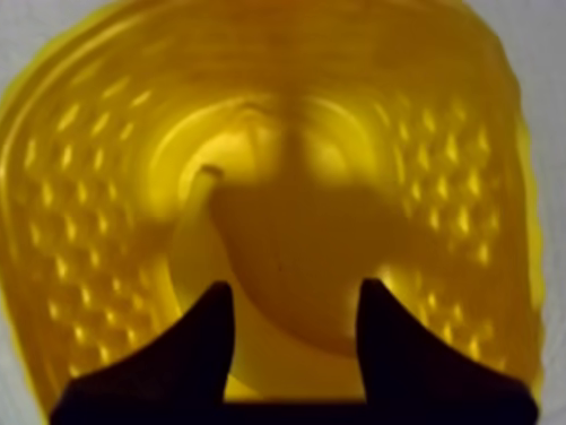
Seen from the camera, the spot at 555,220 lies at a depth of 0.23 meters.
Along the camera's viewing axis, the spot at 554,275 is 0.23 meters out.
The estimated depth of the banana at 304,253 from the camera is 0.23 meters.
The camera sees the spot at 247,140 at a depth of 0.23 meters.
The vector from the banana at 304,253 to the spot at 303,304 has a length of 0.03 meters.
The image puts the spot at 3,405 at a depth of 0.24 meters.
Judging by eye, the spot at 153,149 is 0.23 meters from the camera.
The distance from the spot at 247,140 to the spot at 153,149 is 0.05 meters.
